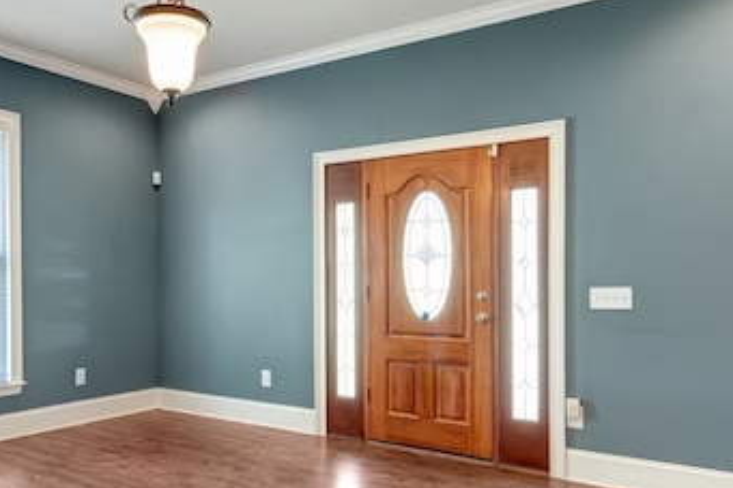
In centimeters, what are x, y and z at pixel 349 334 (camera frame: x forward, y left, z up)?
(492, 16, -72)

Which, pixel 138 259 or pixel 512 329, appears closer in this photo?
pixel 512 329

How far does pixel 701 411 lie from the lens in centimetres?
377

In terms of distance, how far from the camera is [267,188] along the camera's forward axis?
5370 millimetres

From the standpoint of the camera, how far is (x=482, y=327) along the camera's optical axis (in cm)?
437

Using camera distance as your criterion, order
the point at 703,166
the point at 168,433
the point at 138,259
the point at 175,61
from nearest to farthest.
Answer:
the point at 175,61 → the point at 703,166 → the point at 168,433 → the point at 138,259

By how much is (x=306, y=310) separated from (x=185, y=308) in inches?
53.9

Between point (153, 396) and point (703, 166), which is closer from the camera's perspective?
point (703, 166)

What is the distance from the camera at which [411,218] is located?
15.5ft

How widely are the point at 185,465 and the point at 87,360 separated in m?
1.75

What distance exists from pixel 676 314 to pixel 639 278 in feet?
0.91

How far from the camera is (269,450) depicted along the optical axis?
442 cm

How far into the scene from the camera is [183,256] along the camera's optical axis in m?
5.79

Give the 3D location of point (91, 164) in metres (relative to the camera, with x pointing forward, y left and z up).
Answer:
(5.31, 2.41, 0.69)

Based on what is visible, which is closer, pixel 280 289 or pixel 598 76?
pixel 598 76

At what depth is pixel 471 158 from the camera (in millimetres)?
4522

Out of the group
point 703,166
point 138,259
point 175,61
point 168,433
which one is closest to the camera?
point 175,61

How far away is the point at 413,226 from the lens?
4706 mm

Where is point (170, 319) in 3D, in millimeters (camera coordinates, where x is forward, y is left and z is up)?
(5793, 1886, -726)

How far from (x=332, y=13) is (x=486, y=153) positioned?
1391 millimetres

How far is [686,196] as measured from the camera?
154 inches

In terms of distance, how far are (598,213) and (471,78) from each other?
125 centimetres

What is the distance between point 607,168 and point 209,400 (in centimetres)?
365
